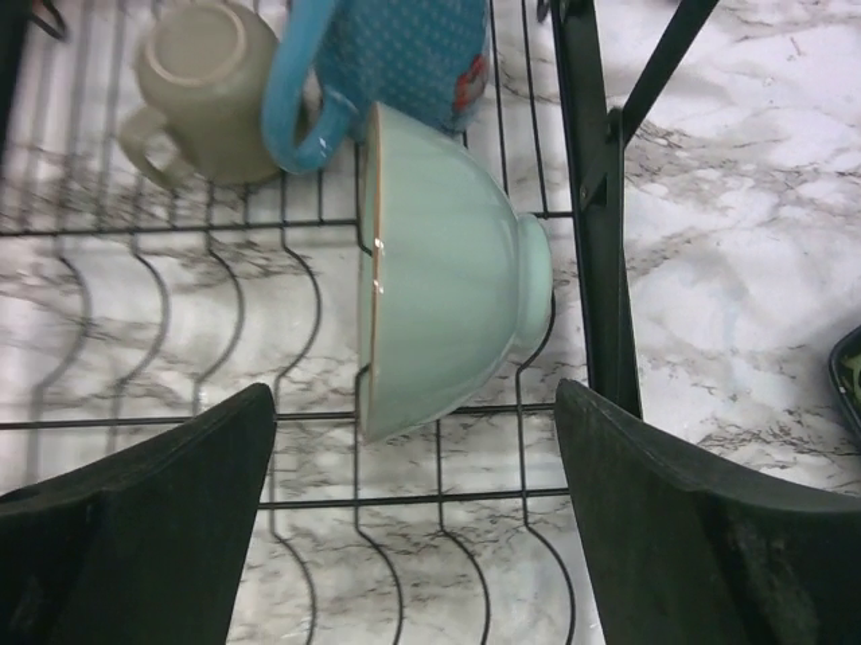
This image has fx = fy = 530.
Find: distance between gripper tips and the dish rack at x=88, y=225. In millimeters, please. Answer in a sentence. Measured at the fingertips, my distance to the dish rack at x=88, y=225 is 226 millimeters.
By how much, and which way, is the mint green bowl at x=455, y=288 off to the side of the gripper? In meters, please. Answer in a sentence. The lateral move that lines the hand up with the mint green bowl at x=455, y=288 is 0.012 meters right.
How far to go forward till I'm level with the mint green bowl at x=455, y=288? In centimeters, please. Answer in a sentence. Along the gripper's pointing direction, the mint green bowl at x=455, y=288 lies ahead of the fingertips by 2.5 centimeters.
